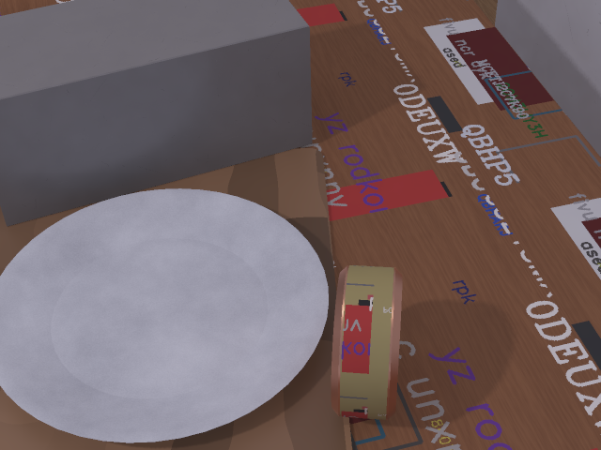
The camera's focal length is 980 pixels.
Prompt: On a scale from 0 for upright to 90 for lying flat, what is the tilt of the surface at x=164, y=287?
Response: 90 deg

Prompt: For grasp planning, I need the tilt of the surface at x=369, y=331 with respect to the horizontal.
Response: 33 deg

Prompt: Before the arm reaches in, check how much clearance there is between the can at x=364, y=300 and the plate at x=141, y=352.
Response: 0.4 inches

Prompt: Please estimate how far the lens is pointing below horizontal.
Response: 42 deg

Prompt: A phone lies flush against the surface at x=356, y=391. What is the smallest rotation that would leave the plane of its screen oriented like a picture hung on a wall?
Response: 11 deg

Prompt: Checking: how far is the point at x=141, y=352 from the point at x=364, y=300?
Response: 6.3 inches

